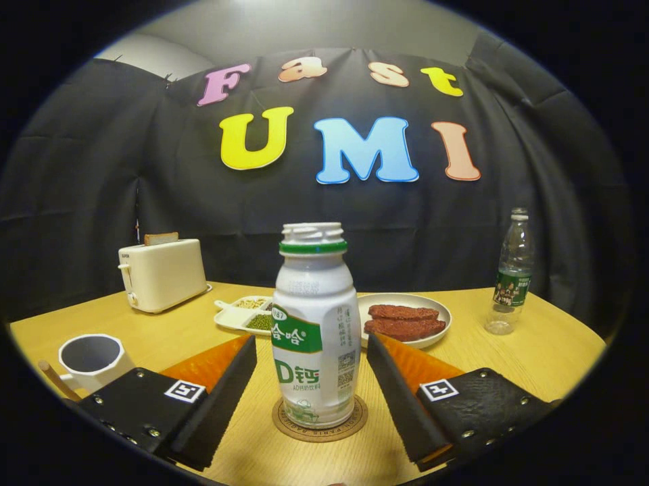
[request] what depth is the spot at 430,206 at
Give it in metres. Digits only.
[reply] 0.701
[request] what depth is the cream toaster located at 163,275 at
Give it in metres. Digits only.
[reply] 0.444
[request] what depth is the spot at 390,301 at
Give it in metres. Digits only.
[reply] 0.416
